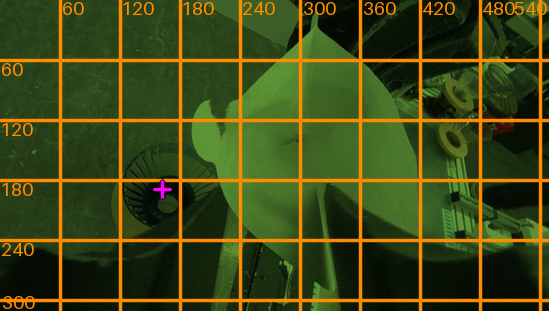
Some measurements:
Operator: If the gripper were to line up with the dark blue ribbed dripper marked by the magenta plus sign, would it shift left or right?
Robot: Left.
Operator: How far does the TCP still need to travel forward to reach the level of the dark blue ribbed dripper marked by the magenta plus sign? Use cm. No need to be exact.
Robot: 10 centimetres.
